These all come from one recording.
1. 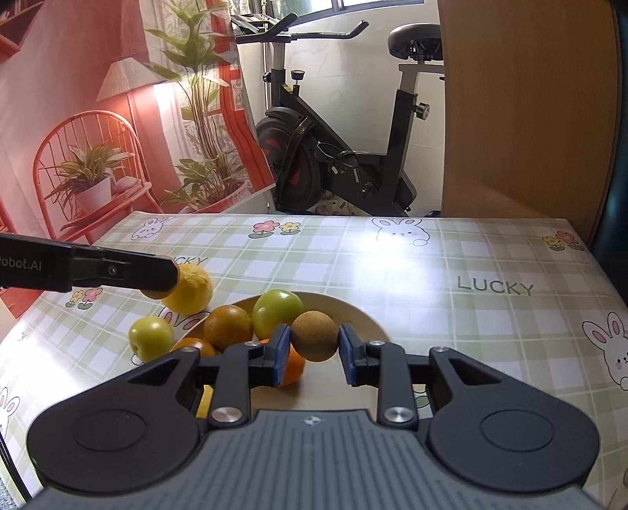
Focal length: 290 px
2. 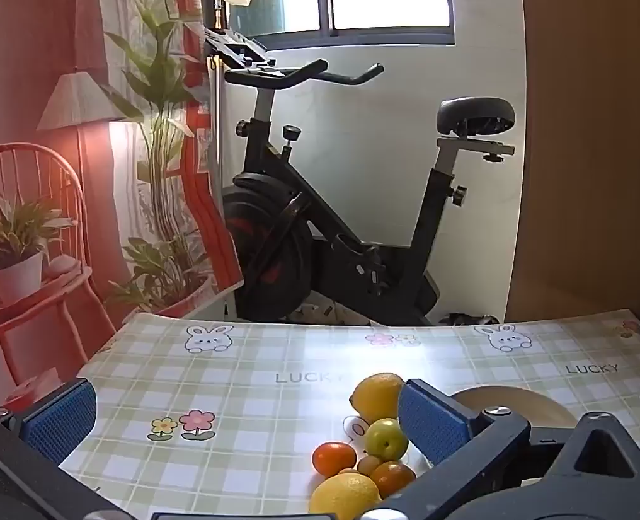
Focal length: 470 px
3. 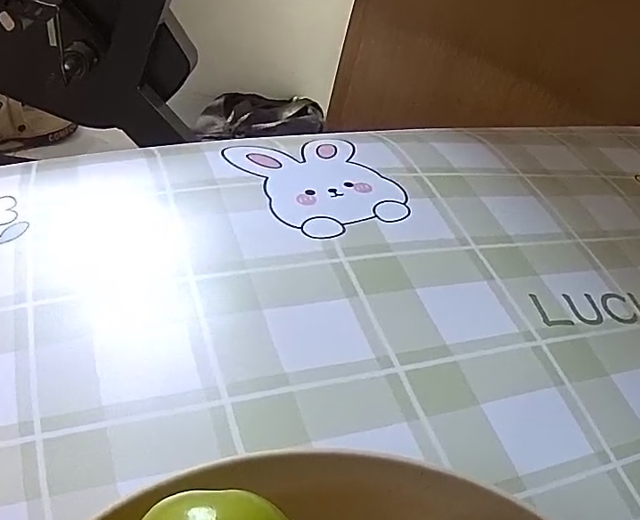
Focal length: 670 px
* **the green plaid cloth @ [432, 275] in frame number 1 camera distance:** 11.6 inches
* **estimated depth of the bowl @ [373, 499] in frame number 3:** 6.8 inches
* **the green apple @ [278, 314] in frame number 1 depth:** 8.9 inches
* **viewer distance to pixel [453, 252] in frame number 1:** 12.6 inches
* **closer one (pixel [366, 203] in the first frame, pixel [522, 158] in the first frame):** pixel [522, 158] in the first frame
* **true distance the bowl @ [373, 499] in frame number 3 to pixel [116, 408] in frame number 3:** 3.6 inches
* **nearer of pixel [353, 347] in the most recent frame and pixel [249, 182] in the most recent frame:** pixel [353, 347] in the most recent frame
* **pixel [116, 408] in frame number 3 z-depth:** 8.2 inches
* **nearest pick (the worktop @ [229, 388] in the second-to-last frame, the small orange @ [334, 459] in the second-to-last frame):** the small orange
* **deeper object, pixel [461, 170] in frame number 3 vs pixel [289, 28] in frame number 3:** pixel [289, 28] in frame number 3
